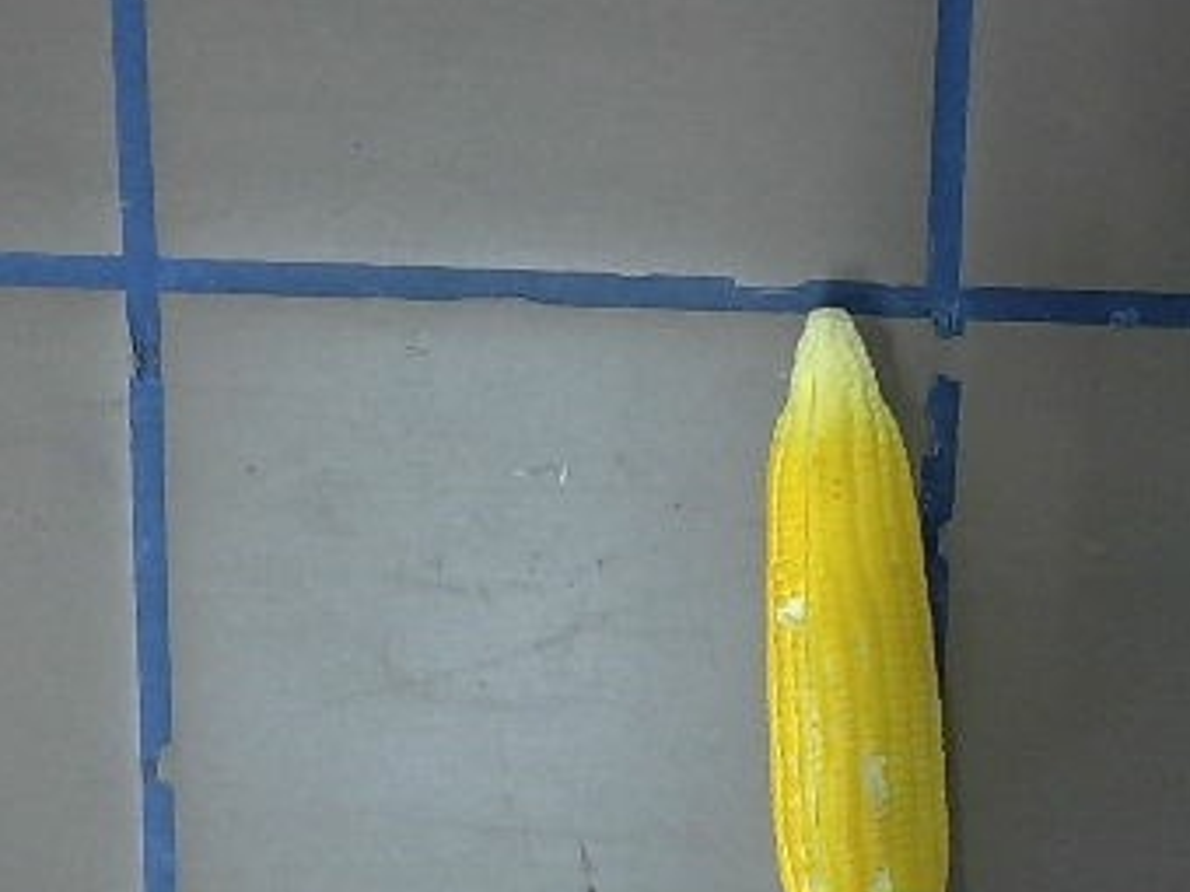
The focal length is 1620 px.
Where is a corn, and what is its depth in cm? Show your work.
Pixel: (859, 792)
Endpoints: (768, 630), (928, 620)
Size in pixels = sqrt((928 - 768)^2 + (630 - 620)^2) = 160 px
True size: about 4.6 cm
Depth = focal length * true size / size in pixels = 1620 * 4.6 / 160 = 46.6 cm
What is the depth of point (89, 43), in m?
0.469
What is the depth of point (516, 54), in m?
0.468
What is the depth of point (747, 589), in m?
0.497
